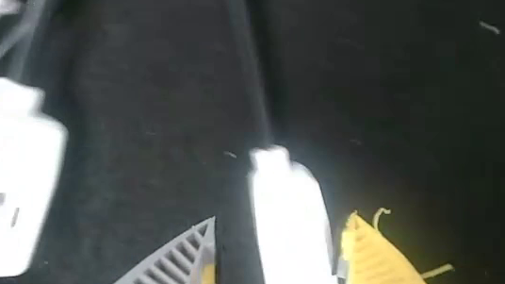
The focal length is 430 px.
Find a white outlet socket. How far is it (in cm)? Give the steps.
Pixel: (10, 200)
Opposite edges: (19, 84), (19, 275)
Size in the image = 275 - 84 = 191 px
Real size ~ 5.8 cm
Depth = focal length * real size / size in the image = 430 * 5.8 / 191 = 13.1 cm
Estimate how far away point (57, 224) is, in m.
0.14
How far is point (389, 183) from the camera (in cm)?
14.7
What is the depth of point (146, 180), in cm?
14.3
